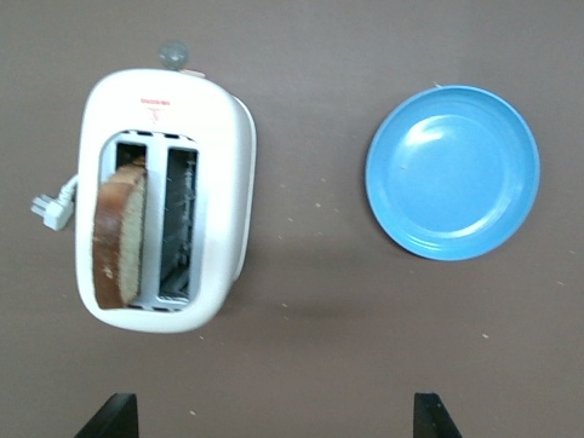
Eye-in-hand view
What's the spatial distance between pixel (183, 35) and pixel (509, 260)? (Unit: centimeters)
46.8
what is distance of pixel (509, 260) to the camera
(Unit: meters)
0.570
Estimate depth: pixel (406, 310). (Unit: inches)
22.7
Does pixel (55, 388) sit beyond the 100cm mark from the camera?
no
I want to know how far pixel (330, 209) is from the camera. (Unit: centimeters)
55.7
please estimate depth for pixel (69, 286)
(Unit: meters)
0.565
